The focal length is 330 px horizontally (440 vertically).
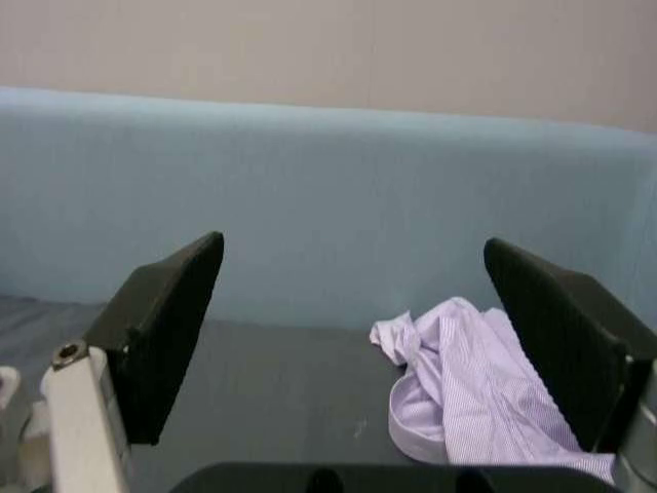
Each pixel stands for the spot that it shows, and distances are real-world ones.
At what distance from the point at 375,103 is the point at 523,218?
0.365 metres

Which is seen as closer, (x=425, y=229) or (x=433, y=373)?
(x=433, y=373)

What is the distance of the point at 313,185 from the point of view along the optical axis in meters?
0.697

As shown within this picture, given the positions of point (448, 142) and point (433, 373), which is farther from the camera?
point (448, 142)

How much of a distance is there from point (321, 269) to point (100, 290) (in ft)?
1.754

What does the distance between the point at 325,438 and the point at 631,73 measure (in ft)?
2.618

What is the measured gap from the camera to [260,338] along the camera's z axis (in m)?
0.667

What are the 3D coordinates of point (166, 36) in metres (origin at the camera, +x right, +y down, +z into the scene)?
(-0.331, -0.332, 0.690)

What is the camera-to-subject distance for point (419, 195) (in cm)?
69.7

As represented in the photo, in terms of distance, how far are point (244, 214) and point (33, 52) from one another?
51.4cm

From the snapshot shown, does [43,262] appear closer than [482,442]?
No

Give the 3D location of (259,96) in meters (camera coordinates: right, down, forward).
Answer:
(-0.142, -0.246, 0.714)

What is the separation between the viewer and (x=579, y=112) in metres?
0.689

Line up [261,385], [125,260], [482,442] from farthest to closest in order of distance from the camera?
[125,260] → [261,385] → [482,442]

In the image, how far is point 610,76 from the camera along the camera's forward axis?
0.671 meters

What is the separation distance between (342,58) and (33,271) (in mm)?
811

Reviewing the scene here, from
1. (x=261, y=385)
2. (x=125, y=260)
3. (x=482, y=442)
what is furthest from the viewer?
(x=125, y=260)

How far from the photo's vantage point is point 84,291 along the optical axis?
0.793 m

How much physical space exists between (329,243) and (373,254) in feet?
0.326

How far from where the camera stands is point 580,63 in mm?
668

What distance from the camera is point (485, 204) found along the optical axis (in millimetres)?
700

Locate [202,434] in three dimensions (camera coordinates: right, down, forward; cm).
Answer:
(-17.1, 19.5, 46.3)

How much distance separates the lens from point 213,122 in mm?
695
